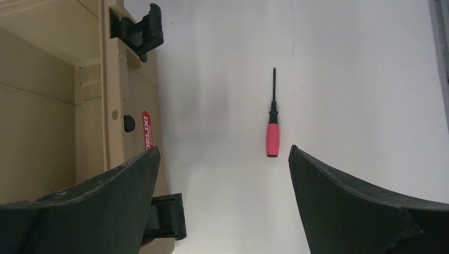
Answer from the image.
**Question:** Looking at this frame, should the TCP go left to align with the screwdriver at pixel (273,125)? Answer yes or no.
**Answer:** No.

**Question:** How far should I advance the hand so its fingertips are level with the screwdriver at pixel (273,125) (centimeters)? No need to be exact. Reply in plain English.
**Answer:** To be level with the screwdriver at pixel (273,125), the gripper must still advance 16 cm.

